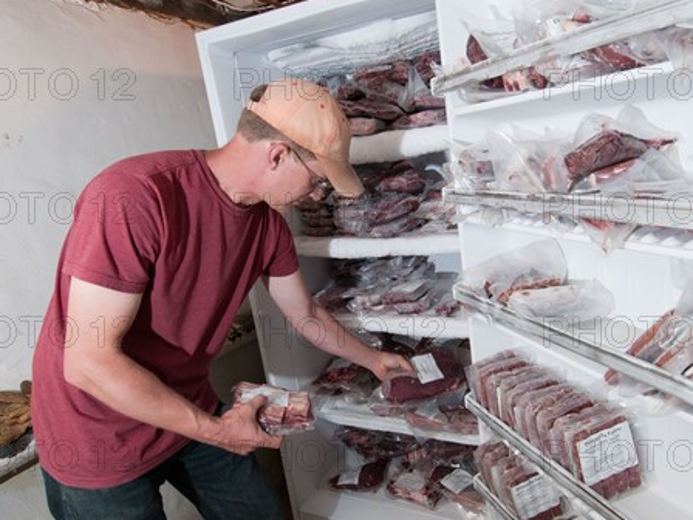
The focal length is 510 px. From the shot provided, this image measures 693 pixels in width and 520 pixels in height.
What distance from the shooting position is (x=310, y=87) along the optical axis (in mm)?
1215

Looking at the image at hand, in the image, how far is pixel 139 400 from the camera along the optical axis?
114cm

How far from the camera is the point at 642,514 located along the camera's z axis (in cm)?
107

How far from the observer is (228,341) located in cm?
220

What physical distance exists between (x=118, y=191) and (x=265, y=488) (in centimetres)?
103

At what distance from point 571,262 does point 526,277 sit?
12cm

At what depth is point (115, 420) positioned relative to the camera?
131cm

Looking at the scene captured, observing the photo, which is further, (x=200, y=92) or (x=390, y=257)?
(x=200, y=92)

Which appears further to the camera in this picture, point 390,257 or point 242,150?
point 390,257

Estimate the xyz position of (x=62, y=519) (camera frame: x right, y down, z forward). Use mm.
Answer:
(-766, 703, 1461)

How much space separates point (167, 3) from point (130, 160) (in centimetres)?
121

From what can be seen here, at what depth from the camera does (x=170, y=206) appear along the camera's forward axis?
1202mm

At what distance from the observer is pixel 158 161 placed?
1260 millimetres

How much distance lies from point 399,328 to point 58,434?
0.95 metres

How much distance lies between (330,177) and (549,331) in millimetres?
603

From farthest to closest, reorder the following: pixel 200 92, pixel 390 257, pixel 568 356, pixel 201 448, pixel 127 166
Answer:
pixel 200 92, pixel 390 257, pixel 201 448, pixel 127 166, pixel 568 356

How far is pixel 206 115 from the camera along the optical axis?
236 cm

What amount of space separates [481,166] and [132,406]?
3.06 feet

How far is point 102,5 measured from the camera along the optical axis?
1956 millimetres

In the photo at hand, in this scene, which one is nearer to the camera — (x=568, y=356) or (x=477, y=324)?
(x=568, y=356)

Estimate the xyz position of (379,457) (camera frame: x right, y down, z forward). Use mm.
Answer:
(139, 796, 2066)

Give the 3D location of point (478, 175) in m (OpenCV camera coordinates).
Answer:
(0.30, -0.19, 1.14)

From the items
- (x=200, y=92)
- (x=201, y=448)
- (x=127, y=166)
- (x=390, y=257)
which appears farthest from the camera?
(x=200, y=92)
